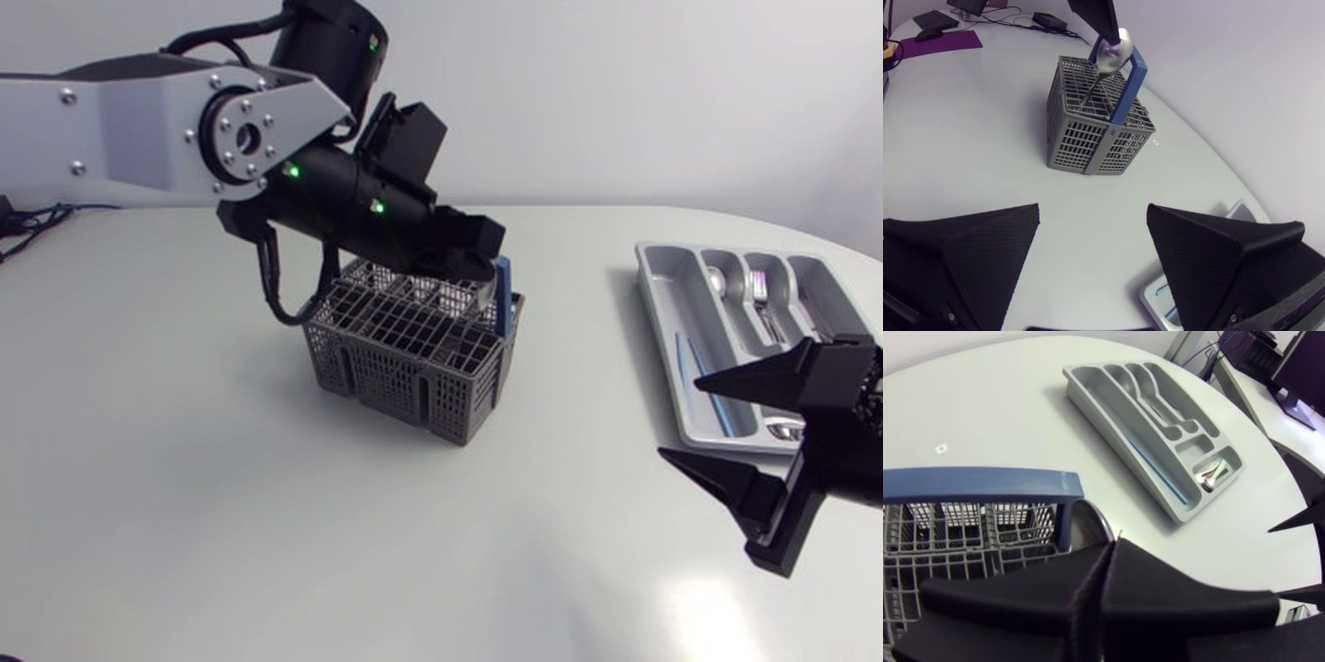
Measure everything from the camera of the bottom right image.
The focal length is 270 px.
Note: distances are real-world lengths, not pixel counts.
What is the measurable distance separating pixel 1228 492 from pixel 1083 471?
0.315 meters

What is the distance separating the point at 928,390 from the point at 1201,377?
4.415 feet

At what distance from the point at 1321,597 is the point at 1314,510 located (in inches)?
3.50

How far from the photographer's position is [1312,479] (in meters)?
1.708

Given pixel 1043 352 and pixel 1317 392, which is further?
pixel 1317 392

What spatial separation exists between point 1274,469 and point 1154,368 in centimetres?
45.3

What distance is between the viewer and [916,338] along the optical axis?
380 millimetres

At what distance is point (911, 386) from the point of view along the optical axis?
0.384 meters

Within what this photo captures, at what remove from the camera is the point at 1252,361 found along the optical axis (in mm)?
1010

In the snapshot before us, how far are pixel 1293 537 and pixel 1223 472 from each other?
25.4cm

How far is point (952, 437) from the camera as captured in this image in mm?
368

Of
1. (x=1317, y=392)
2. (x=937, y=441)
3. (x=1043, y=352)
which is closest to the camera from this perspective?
(x=937, y=441)

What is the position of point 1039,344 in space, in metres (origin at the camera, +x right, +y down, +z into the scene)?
(-0.171, -0.384, 0.588)

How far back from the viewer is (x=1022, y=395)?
1.536 ft

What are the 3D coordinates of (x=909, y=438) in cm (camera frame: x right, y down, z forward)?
(-31.3, -8.4, 33.6)

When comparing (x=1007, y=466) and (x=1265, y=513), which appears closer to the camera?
(x=1007, y=466)

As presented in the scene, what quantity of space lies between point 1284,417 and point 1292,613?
3.146 ft

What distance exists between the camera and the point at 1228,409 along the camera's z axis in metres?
0.752

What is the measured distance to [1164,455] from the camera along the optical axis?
0.467m

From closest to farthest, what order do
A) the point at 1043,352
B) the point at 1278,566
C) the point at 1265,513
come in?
the point at 1278,566 < the point at 1265,513 < the point at 1043,352

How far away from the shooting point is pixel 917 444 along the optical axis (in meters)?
0.337

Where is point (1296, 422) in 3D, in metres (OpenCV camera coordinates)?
(0.943, -0.353, 1.026)

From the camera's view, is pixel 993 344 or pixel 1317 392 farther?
pixel 1317 392
